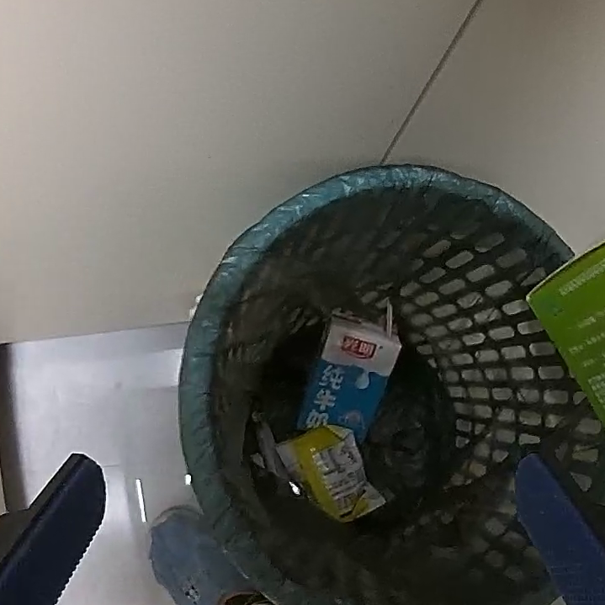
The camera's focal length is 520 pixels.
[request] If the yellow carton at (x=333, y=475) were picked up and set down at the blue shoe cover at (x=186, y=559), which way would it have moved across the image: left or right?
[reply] left
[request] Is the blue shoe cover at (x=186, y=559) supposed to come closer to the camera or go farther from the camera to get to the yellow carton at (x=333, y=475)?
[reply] closer
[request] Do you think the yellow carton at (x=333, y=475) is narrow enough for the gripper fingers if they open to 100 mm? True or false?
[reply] true
